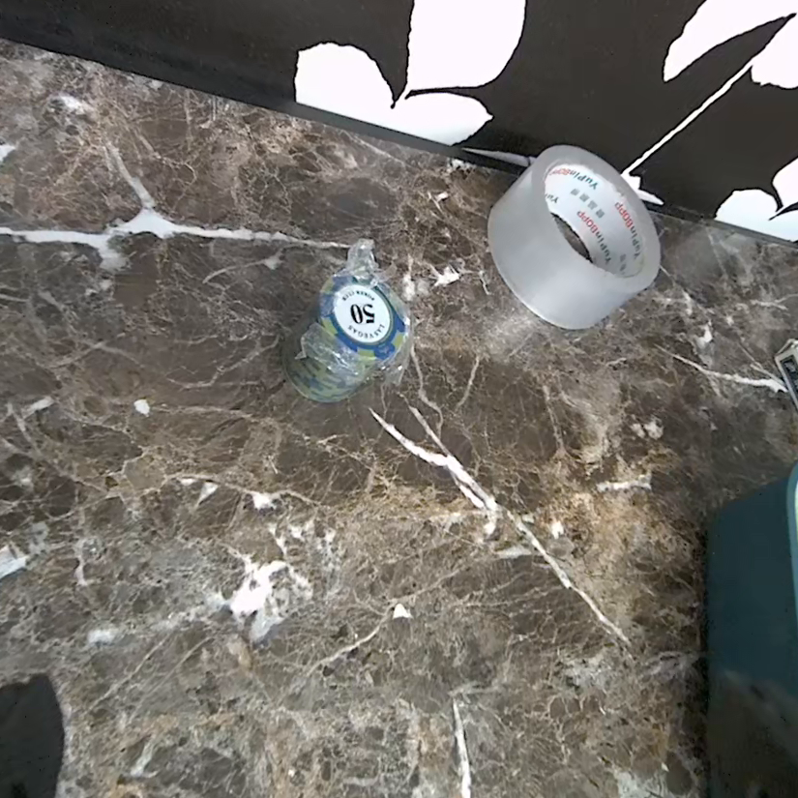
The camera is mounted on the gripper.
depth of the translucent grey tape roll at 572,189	427 millimetres
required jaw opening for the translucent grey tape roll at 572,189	91 millimetres
